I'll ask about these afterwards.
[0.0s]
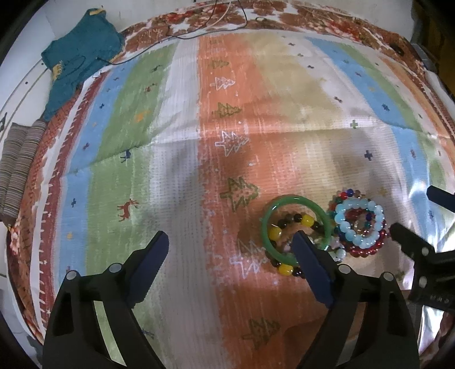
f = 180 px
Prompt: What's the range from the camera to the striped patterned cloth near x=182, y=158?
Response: 204 mm

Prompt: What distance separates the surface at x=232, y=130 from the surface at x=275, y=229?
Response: 132 mm

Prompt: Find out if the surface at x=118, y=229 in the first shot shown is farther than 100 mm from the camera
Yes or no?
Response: yes

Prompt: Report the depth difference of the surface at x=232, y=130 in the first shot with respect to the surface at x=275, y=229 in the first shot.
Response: 53 mm

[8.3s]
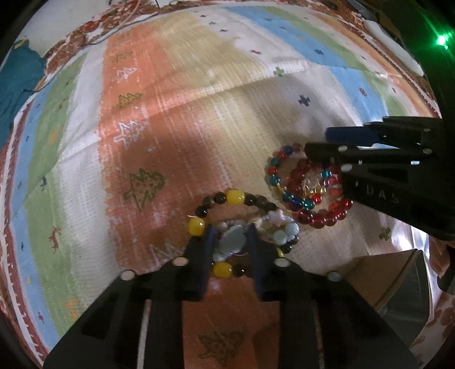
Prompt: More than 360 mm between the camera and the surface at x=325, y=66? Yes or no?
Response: no

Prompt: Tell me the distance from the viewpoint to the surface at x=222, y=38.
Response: 213 mm

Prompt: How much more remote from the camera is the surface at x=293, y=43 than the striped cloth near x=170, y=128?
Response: 66 mm

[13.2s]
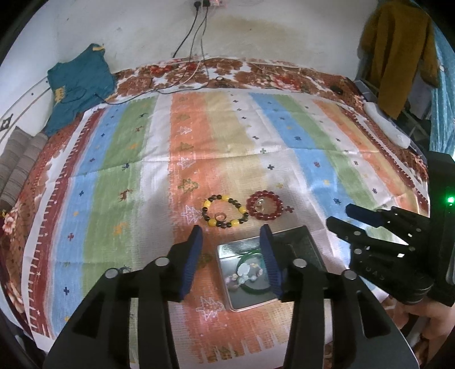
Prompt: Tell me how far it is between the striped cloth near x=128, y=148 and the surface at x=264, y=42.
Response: 957 mm

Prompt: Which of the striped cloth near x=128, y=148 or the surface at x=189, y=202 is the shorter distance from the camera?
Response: the surface at x=189, y=202

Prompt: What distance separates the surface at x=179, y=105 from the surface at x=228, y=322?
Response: 613 mm

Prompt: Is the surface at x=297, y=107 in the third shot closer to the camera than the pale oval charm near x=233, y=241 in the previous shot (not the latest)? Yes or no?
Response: no

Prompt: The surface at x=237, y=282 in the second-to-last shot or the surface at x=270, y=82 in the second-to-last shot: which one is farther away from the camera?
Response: the surface at x=270, y=82 in the second-to-last shot

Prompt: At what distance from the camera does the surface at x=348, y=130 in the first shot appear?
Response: 204 mm

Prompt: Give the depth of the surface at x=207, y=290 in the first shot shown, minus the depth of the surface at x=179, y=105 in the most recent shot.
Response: -395 mm

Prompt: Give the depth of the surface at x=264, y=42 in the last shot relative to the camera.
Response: 758 mm

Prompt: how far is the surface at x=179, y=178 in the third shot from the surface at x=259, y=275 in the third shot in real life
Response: 243 mm

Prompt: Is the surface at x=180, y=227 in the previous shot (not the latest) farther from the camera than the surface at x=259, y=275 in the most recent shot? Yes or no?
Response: no

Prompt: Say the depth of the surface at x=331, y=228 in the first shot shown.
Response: 161 mm

